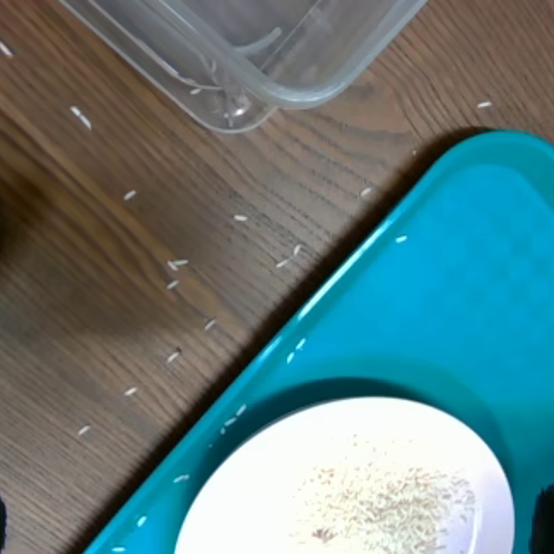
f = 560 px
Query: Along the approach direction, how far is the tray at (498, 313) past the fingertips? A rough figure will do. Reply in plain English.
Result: It's 19cm.
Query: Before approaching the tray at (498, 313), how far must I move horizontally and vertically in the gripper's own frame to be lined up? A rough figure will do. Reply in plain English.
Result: Shift 12cm right and 6cm down.
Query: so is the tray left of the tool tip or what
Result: no
